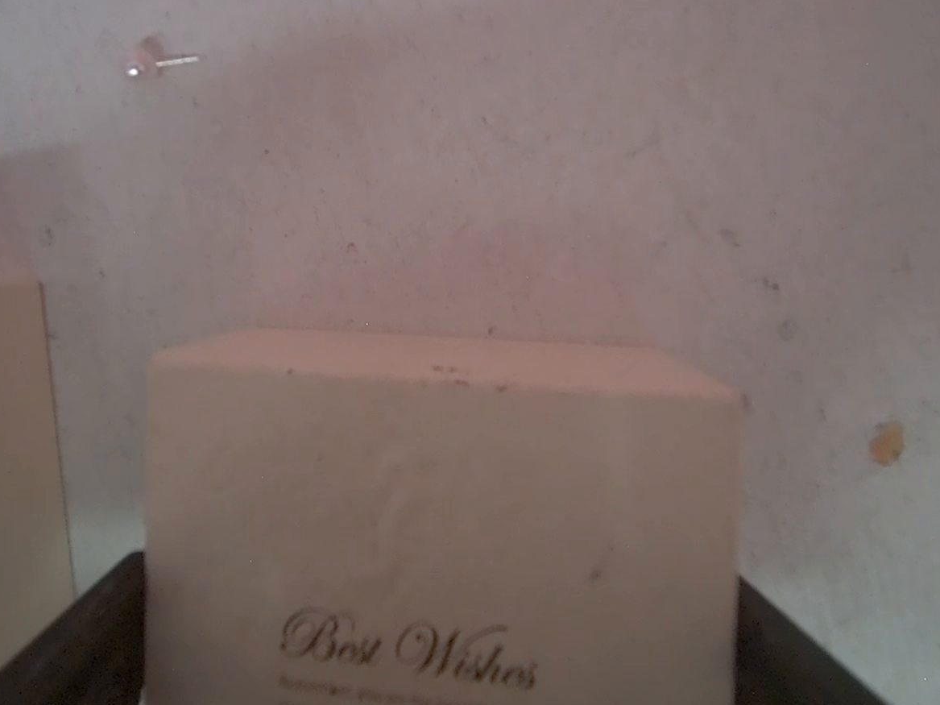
Which way should the camera pan to bring the tiny white pearl earring at (149, 59) to the centre of the view, right or left?
=> Left
If the tiny white pearl earring at (149, 59) slid straight away from the gripper, which way would it move across this image, right or left?
=> Left
